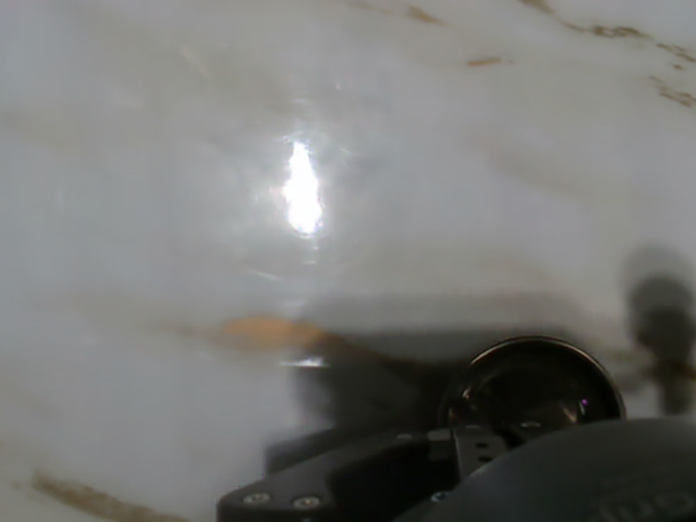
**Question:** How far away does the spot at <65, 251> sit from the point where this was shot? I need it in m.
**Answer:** 0.210 meters

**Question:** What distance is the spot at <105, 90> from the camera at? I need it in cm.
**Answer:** 21.2 centimeters

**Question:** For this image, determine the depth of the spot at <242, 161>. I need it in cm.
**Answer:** 21.4 centimeters

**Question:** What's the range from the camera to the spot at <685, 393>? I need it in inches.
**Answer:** 8.7 inches

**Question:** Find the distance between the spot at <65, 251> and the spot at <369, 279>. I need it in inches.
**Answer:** 3.8 inches

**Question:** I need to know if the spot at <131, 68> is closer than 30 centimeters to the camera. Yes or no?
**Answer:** Yes

